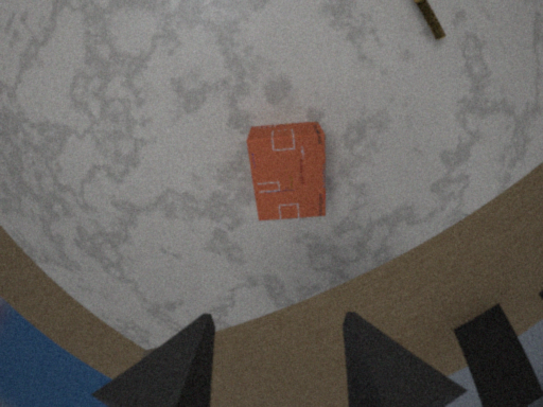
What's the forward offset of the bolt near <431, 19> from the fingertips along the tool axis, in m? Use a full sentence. Only counting the approach direction, the bolt near <431, 19> is forward of the fingertip plane by 0.119 m.
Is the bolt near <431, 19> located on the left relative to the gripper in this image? No
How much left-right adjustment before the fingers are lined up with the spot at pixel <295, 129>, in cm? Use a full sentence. The horizontal offset in the image from the tool tip to the spot at pixel <295, 129> is 1.2 cm right.
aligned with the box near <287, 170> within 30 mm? Yes
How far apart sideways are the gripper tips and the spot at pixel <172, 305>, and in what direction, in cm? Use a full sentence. The lateral offset of the spot at pixel <172, 305> from the gripper fingertips is 13.2 cm left.
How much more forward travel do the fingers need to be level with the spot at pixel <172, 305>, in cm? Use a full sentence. The along-axis distance from the fingertips to the spot at pixel <172, 305> works out to 13.5 cm.
